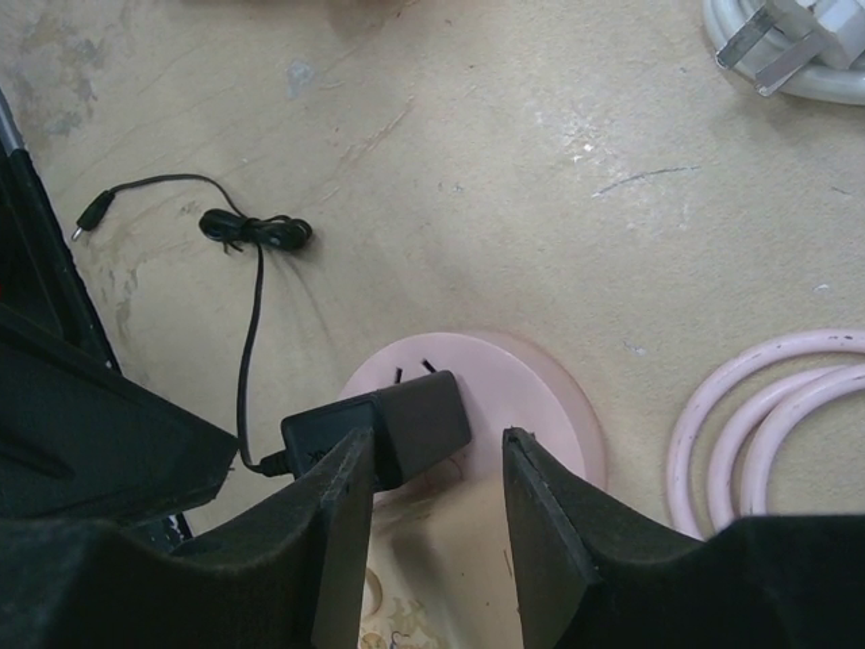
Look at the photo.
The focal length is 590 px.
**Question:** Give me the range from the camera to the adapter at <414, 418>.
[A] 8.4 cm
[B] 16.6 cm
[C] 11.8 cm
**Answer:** [B] 16.6 cm

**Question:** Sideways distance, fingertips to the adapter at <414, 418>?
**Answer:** 0.7 cm to the left

